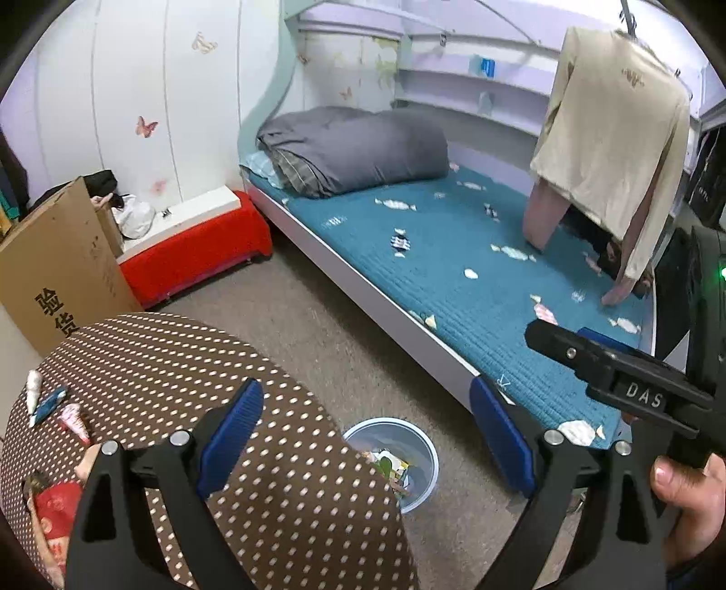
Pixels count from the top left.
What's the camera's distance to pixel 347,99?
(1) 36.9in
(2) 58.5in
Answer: (2)
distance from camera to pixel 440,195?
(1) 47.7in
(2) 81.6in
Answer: (1)
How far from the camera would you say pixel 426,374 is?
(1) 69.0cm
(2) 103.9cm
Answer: (2)
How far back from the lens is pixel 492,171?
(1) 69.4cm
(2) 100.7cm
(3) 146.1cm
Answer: (3)
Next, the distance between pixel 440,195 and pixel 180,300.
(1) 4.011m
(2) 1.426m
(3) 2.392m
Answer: (2)
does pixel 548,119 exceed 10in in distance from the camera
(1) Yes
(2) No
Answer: (1)
